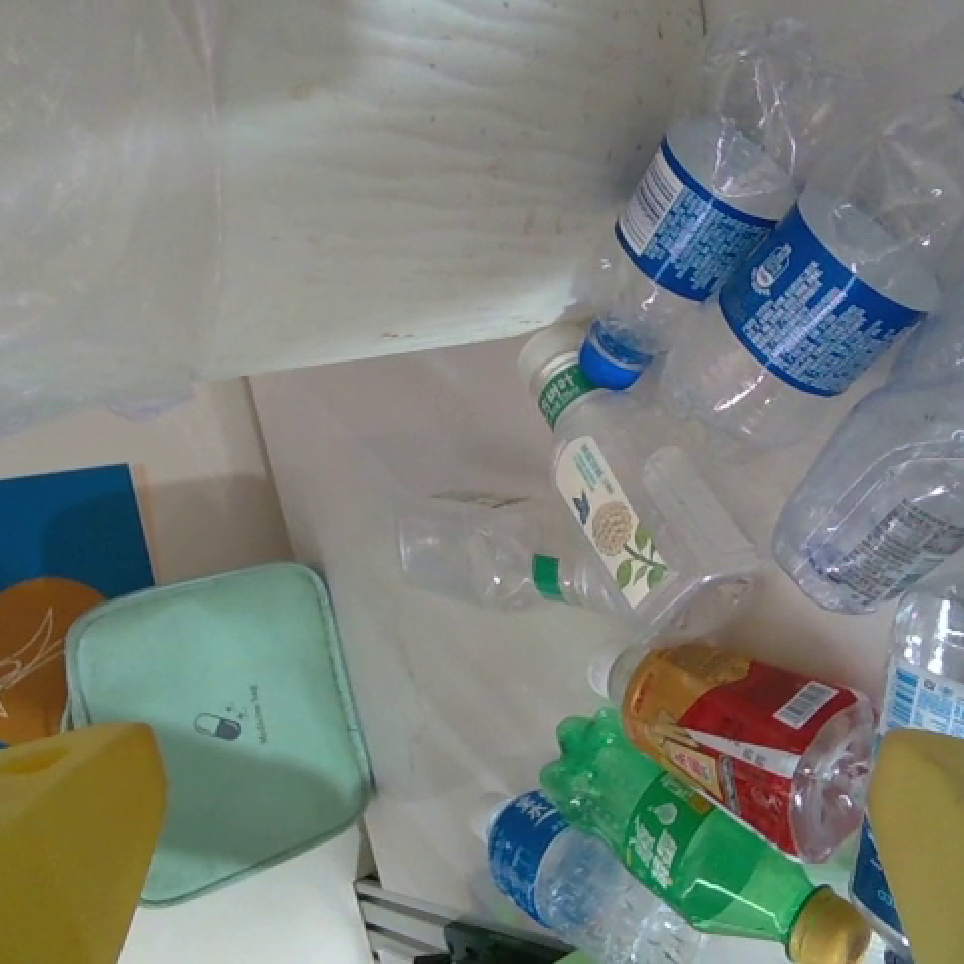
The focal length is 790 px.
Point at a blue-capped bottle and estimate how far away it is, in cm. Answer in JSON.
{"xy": [896, 211], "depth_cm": 22.8}
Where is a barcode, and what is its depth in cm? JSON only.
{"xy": [816, 693], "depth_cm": 29.4}
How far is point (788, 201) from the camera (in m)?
0.27
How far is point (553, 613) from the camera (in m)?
0.47
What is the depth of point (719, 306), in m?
0.28
